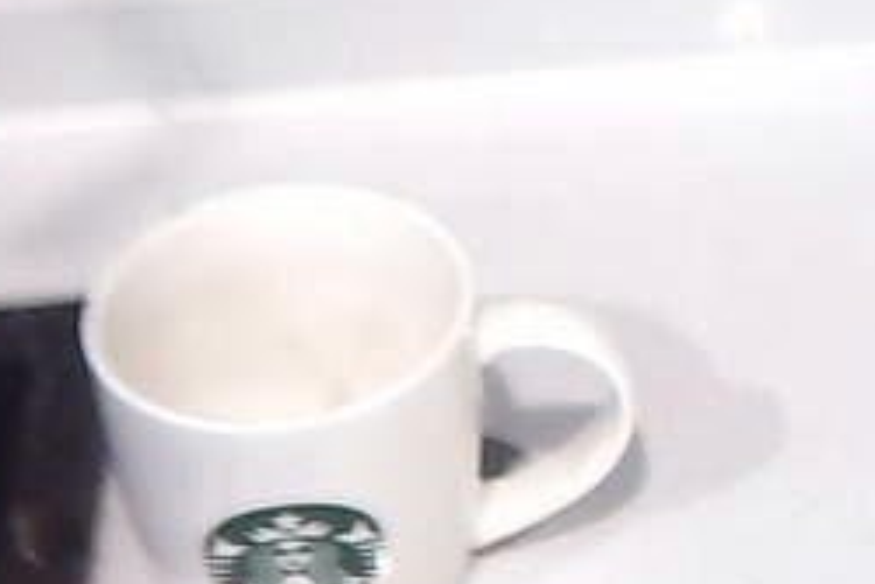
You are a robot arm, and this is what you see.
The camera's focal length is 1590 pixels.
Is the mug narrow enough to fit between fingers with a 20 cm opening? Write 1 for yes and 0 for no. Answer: 1
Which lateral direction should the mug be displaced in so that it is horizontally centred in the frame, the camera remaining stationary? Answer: Right
